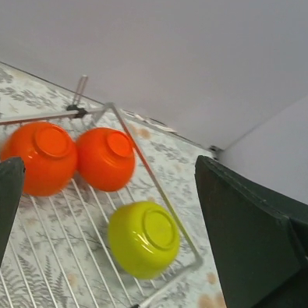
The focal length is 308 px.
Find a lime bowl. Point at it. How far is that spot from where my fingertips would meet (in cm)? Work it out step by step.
Where the fingertips would meet: at (109, 163), depth ≈ 14.9 cm
Lime bowl: at (144, 238), depth ≈ 40.7 cm
Ahead = object depth - fingertip depth = 40.7 - 14.9 = 25.8 cm
Right of the fingertips ≈ 4.5 cm
Down from the fingertips ≈ 13.3 cm
Straight-line distance = sqrt(ahead^2 + right^2 + down^2) = sqrt(25.8^2 + 4.5^2 + 13.3^2) = 29.4 cm
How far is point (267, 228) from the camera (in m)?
0.080
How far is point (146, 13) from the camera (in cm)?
52.7
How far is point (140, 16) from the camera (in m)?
0.532
